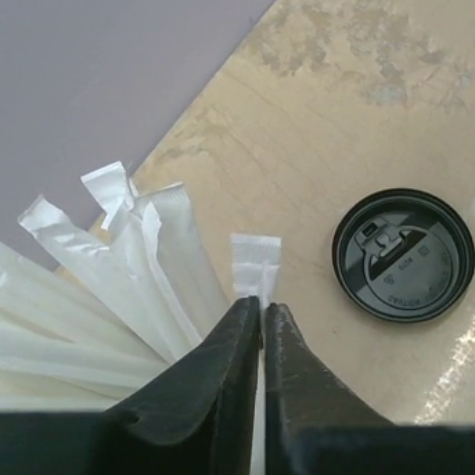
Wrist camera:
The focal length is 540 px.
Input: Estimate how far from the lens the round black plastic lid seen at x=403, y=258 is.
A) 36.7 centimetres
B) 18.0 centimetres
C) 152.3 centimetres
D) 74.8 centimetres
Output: A
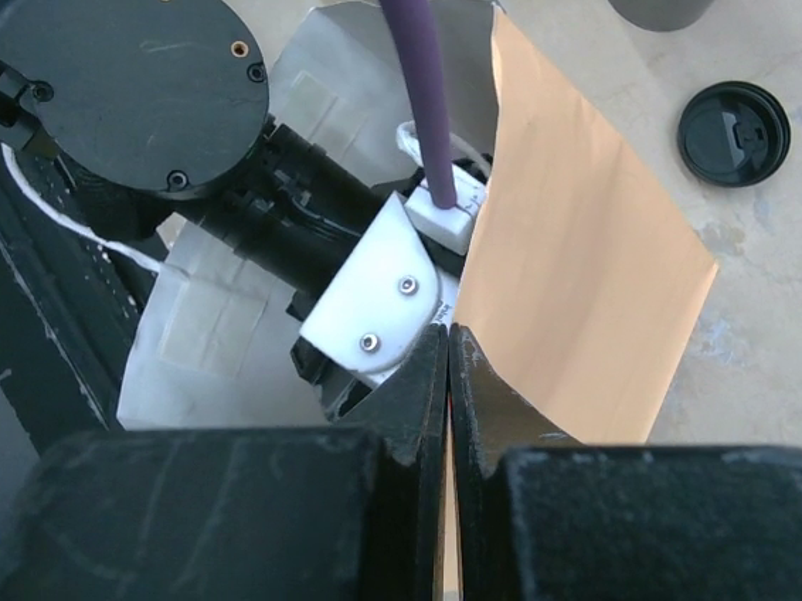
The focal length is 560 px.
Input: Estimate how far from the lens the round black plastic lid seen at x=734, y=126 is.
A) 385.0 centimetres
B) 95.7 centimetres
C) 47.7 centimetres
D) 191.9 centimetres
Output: C
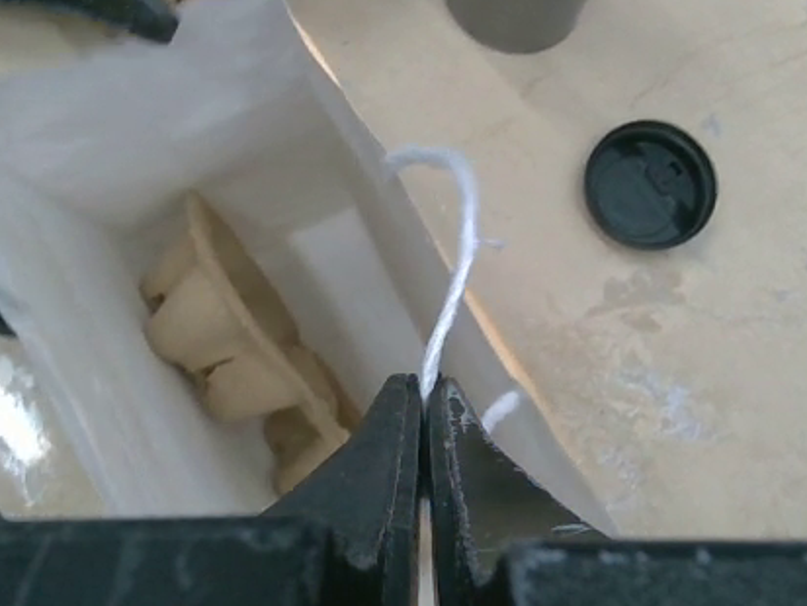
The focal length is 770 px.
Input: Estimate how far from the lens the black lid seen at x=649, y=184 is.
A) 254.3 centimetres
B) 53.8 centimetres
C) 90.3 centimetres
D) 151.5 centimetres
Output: B
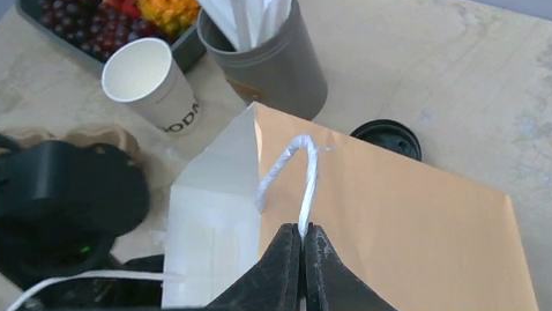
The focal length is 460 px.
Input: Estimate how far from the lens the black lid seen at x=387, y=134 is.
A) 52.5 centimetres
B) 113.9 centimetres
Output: A
